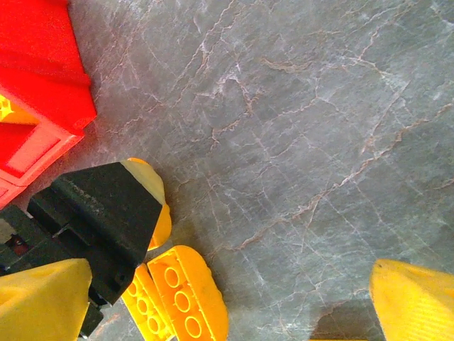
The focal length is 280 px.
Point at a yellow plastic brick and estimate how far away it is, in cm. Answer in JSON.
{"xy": [191, 298], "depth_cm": 17.0}
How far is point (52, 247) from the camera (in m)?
0.12
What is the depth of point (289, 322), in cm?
15.7
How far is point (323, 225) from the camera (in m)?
0.14
